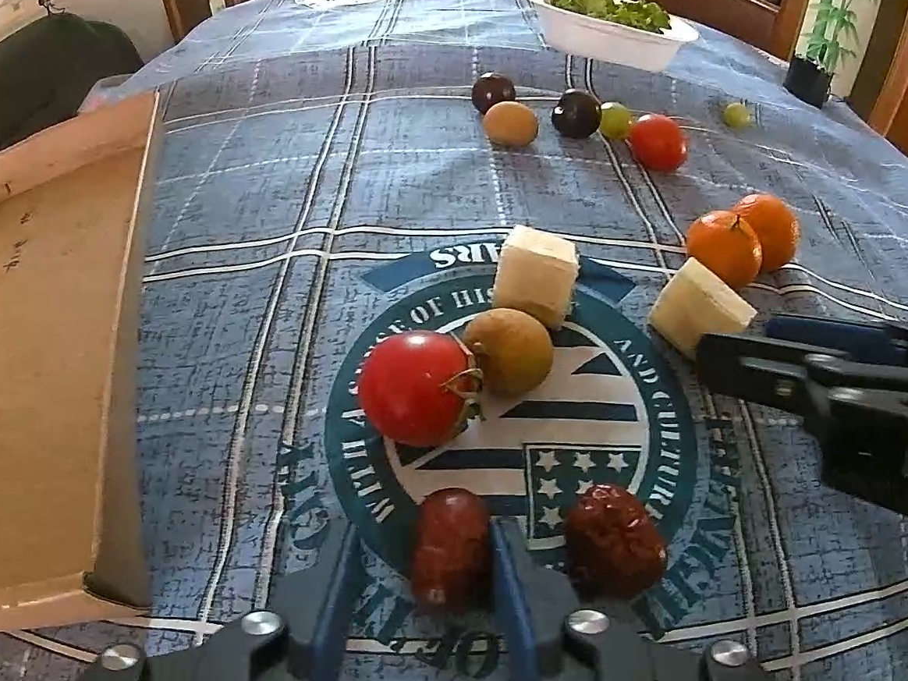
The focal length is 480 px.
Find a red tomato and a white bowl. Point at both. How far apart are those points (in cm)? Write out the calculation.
Red tomato: pixel (417, 386), depth ≈ 12.3 cm
White bowl: pixel (569, 30), depth ≈ 27.5 cm
Offset in the image plane ≈ 30.8 cm
Depth offset = 27.5 - 12.3 = 15.2 cm
Distance = √(offset in the image plane² + depth offset²) = √(30.8² + 15.2²) = 34.3 cm
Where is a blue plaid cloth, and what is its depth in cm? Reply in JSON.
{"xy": [335, 200], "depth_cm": 20.4}
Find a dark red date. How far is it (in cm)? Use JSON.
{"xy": [617, 551], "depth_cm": 10.9}
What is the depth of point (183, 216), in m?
0.21
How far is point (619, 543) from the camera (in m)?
0.11
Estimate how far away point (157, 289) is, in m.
0.18
